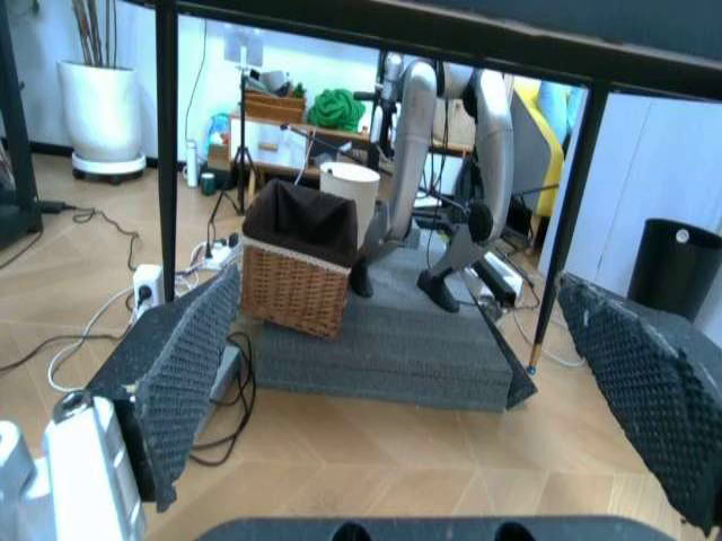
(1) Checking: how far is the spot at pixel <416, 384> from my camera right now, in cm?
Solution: 107.1 cm or so.
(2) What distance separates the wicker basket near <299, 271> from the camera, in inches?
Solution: 39.7 in.
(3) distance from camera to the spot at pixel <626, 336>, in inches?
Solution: 3.7 in, roughly.
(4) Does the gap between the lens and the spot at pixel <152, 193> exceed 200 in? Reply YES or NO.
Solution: NO
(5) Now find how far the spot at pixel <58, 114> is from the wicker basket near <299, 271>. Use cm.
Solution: Estimated: 238.3 cm.
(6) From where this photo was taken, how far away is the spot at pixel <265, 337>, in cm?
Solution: Looks like 103.9 cm.
